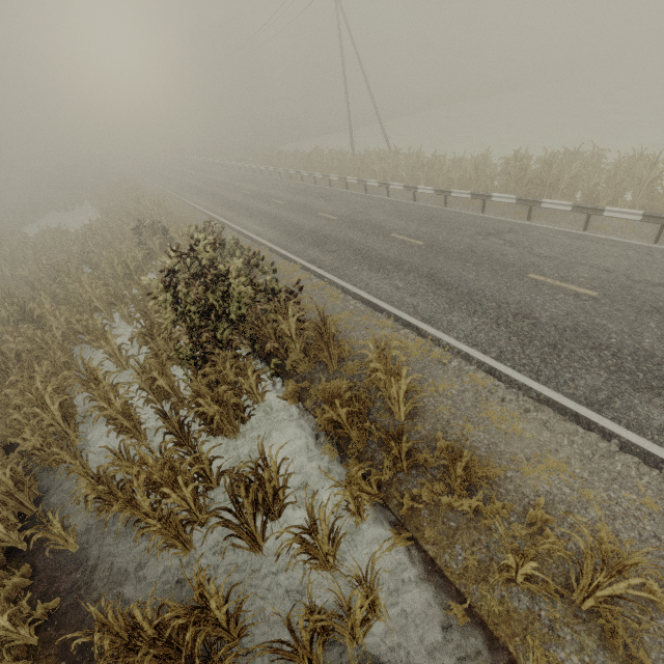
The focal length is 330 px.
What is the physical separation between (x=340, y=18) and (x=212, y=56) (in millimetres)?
22456

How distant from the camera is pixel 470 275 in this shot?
33.7 ft

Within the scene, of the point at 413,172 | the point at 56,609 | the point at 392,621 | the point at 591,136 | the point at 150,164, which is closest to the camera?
the point at 392,621

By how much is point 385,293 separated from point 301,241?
653 centimetres

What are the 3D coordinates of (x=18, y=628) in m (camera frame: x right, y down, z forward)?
(-4.68, 4.42, 4.95)

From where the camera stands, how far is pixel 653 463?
5.26 meters

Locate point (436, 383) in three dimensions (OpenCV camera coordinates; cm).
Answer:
(235, 116, 748)

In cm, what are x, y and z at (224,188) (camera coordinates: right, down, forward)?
(-930, -1245, 2877)

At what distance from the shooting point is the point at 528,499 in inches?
207

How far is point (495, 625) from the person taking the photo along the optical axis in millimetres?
4312

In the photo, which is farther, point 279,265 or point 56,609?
point 279,265

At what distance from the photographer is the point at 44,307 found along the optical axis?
38.4ft

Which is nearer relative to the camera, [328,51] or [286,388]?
[286,388]

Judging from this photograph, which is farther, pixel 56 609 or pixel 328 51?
pixel 328 51

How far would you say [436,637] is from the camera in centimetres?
446

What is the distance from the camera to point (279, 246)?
1559 centimetres

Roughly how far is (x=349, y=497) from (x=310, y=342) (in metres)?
5.08

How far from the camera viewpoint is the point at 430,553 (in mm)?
5094

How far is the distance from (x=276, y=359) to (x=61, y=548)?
5.36m

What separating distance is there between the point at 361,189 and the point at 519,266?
13.9 m

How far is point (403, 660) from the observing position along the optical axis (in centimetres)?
434

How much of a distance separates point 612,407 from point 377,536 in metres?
4.83

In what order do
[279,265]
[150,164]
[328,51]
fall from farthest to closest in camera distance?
[150,164] > [328,51] > [279,265]
